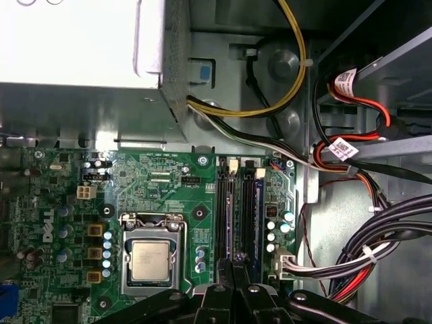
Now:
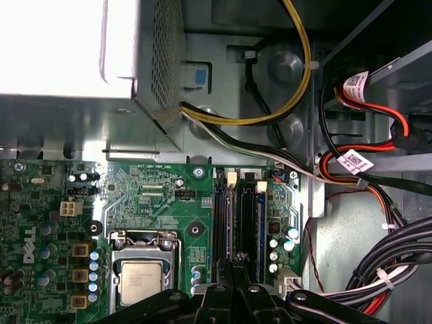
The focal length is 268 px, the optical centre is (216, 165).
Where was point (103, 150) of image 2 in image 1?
[115, 140]
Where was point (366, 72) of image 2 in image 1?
[355, 69]
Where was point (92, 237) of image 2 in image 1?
[105, 219]
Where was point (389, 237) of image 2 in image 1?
[374, 217]
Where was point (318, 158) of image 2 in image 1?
[312, 148]
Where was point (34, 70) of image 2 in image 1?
[82, 66]
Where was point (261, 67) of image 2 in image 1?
[261, 64]
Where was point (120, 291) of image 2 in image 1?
[131, 267]
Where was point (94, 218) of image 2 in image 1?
[107, 201]
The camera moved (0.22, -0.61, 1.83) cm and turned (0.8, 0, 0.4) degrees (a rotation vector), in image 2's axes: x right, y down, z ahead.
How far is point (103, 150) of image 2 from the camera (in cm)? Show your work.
In image 1: (115, 140)
Lens distortion: small
Without the rotation = (115, 140) rotated by (-0.8, 0, -0.4) degrees = (115, 144)
Shift in x = 115 − 103 = 12 px
Pixels from centre = 115 − 216 = -101 px
Depth = (focal length × move right − pixels from centre × move ahead) ÷ shift = (268 × 0.22 − (-101) × 1.83) ÷ 12 = (58.96 − (-184.83)) ÷ 12 = 243.79 ÷ 12 = 20.3 cm
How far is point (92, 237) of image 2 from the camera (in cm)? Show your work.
In image 1: (105, 219)
Lens distortion: small
Without the rotation = (105, 219) rotated by (-0.8, 0, -0.4) degrees = (105, 224)
Shift in x = 105 − 92 = 13 px
Pixels from centre = 105 − 216 = -111 px
Depth = (focal length × move right − pixels from centre × move ahead) ÷ shift = (268 × 0.22 − (-111) × 1.83) ÷ 13 = (58.96 − (-203.13)) ÷ 13 = 262.09 ÷ 13 = 20.2 cm
